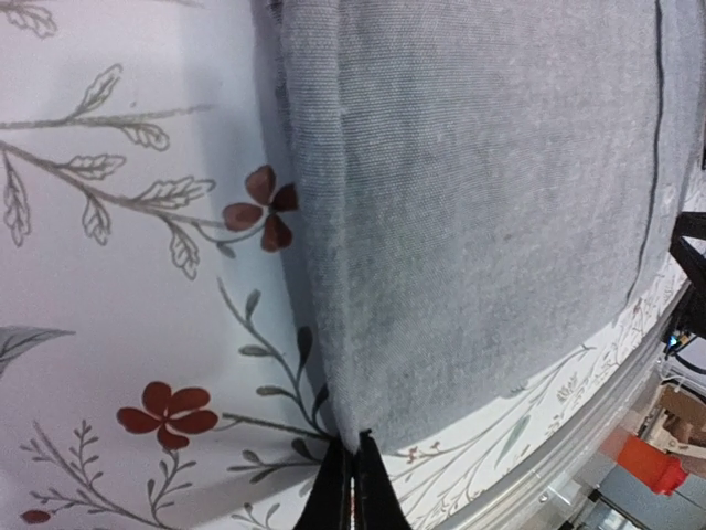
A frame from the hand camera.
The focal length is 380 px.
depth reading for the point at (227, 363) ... 6.9 cm
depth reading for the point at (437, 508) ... 14.4 cm
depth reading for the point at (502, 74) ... 7.2 cm
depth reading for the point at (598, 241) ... 12.6 cm
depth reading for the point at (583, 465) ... 32.0 cm
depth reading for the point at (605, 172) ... 11.2 cm
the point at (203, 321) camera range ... 6.4 cm
